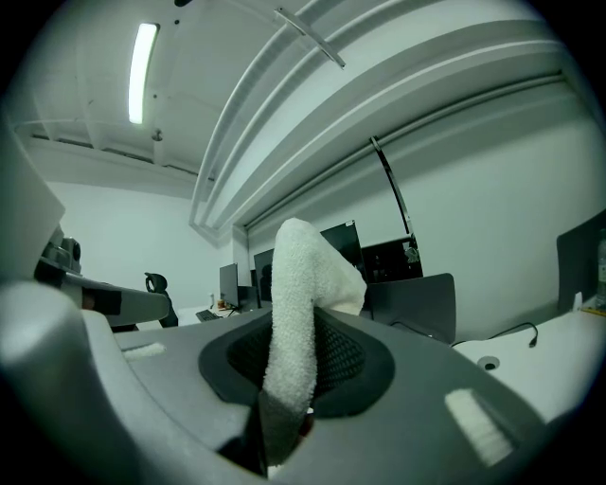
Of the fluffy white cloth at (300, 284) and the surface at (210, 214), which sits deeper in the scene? The surface at (210, 214).
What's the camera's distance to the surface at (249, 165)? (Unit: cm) 97.4 cm.
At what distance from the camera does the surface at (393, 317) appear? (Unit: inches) 13.7 in.
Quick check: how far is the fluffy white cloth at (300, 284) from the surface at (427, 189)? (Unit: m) 0.648 m.
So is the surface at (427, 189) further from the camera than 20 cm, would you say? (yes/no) Yes.
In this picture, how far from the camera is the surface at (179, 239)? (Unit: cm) 136.4 cm.
